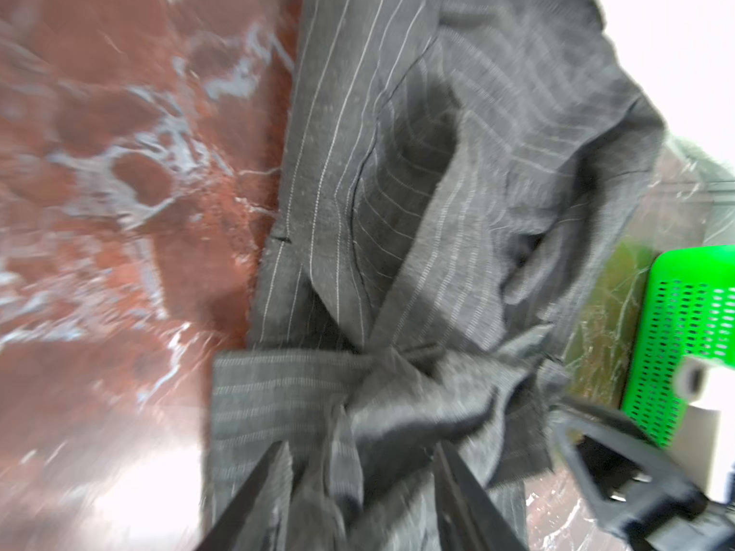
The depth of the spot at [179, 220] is 13.1 centimetres.
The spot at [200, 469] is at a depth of 15.0 centimetres.
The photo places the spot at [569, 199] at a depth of 24.7 centimetres.
